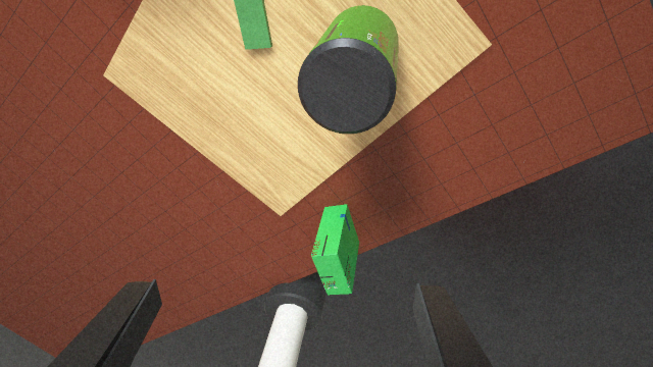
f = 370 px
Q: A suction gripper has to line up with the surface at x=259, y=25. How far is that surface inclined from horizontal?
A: about 0 degrees
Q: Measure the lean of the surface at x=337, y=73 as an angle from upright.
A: about 90 degrees
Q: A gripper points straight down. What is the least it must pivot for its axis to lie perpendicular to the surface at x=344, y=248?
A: about 90 degrees
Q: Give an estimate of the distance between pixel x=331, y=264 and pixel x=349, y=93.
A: about 0.21 metres
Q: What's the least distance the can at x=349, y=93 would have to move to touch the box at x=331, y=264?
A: about 0.16 metres
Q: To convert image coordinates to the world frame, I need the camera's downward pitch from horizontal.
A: about 54 degrees
